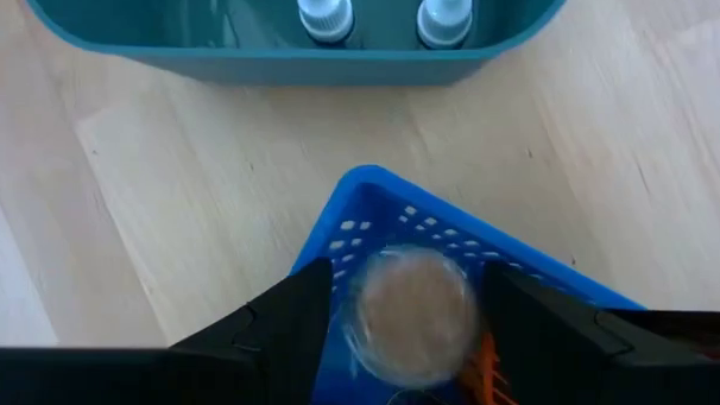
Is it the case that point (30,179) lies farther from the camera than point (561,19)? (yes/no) yes
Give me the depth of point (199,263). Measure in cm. 17.1 cm or so.
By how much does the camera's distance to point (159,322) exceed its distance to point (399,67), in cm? Around 5.8 cm, I think.
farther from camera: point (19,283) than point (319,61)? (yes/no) yes
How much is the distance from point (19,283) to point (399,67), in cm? Somewhere around 19.7 cm.
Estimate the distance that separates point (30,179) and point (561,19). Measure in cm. About 24.2 cm apart.
